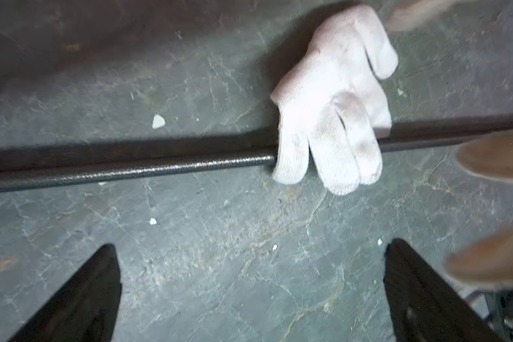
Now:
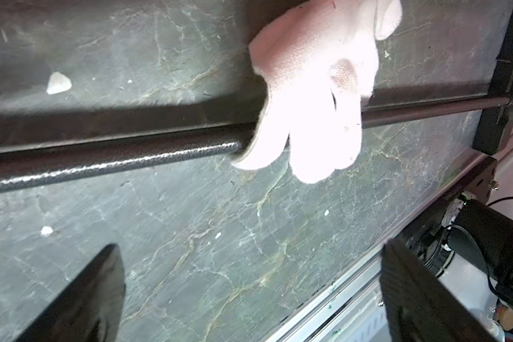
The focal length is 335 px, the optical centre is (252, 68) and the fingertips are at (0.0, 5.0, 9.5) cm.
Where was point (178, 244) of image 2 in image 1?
[243, 250]
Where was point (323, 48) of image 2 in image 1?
[318, 79]
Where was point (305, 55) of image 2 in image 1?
[302, 84]
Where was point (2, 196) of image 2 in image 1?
[127, 189]
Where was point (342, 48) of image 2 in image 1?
[339, 82]
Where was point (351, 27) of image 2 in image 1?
[343, 67]
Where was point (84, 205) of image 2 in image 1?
[174, 205]
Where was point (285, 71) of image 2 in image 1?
[288, 94]
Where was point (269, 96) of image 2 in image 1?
[281, 113]
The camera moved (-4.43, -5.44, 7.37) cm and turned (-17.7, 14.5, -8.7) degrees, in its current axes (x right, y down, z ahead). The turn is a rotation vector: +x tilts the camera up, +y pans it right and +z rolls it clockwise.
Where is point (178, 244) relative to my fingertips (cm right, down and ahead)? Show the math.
Match in image 1: (243, 250)
Lens distortion: small
Without the rotation = (243, 250) rotated by (17.7, -14.5, 8.7) degrees = (142, 128)
Shift in y = 128 − 244 = -116 px
Pixels from centre = 128 − 68 = 60 px
Depth = (focal length × move down − pixels from centre × move ahead) / shift = (335 × (-5.44) − 60 × 7.37) / (-116) = (-1822.4 − 442.2) / (-116) = -2264.6 / (-116) = 19.5 cm
Right of the camera ≈ -4.3 cm
Down from the camera ≈ 9.6 cm
Offset = (right, down, depth) − fingertips = (-4.3, 9.6, 19.5) − (0.0, 5.0, 9.5) = (-4.3, 4.6, 10.0) cm
Between the fingers? no
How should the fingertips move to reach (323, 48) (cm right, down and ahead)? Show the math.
Match in image 1: (318, 79)
Lens distortion: small
Without the rotation = (318, 79) rotated by (17.7, -14.5, 8.7) degrees = (238, -23)
Shift in x = 238 − 323 = -85 px
Pixels from centre = 238 − 252 = -14 px
Depth = (focal length × move right − pixels from centre × move ahead) / shift = (335 × (-4.43) − (-14) × 7.37) / (-85) = (-1484.05 − (-103.18)) / (-85) = -1380.87 / (-85) = 16.2 cm
Right of the camera = (x − centre x) × depth / focal length = (323 − 252) × 16.2 / 335 = 3.4 cm
Down from the camera = (y − centre y) × depth / focal length = (48 − 68) × 16.2 / 335 = -1.0 cm
Offset = (right, down, depth) − fingertips = (3.4, -1.0, 16.2) − (0.0, 5.0, 9.5) = (3.4, -6.0, 6.7) cm
Between the fingers? no
